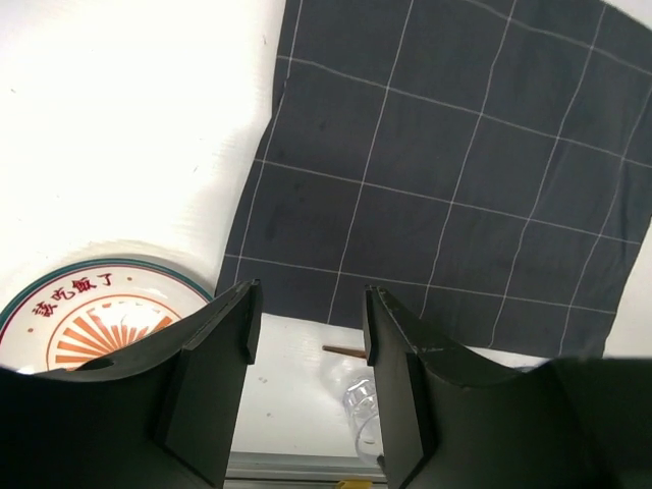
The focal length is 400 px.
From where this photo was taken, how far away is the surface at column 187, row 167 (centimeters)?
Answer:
Depth: 33.7 centimeters.
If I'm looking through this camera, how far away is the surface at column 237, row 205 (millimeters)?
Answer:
About 349 millimeters from the camera.
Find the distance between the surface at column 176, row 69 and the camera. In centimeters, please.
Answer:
About 31.9 centimeters from the camera.
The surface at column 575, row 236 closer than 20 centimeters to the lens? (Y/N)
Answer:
N.
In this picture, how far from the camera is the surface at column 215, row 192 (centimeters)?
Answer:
Approximately 34.7 centimeters.
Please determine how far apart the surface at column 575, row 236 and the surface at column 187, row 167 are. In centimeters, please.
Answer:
approx 41.5 centimeters
